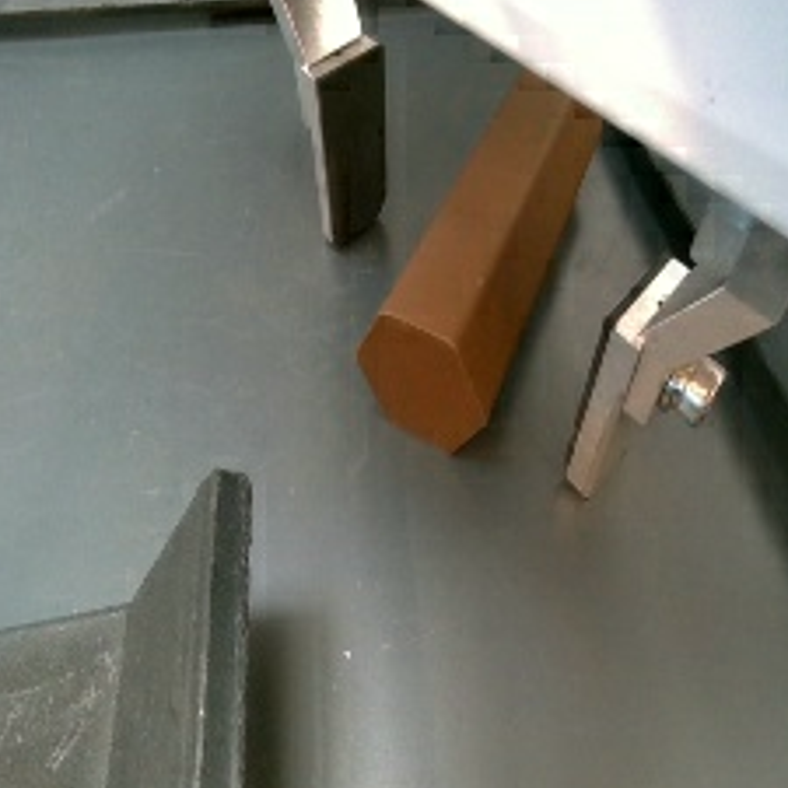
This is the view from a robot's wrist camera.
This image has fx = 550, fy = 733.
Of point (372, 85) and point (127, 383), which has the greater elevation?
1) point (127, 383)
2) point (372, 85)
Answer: 2) point (372, 85)
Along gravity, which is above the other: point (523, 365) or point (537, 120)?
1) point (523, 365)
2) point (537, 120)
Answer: 2) point (537, 120)
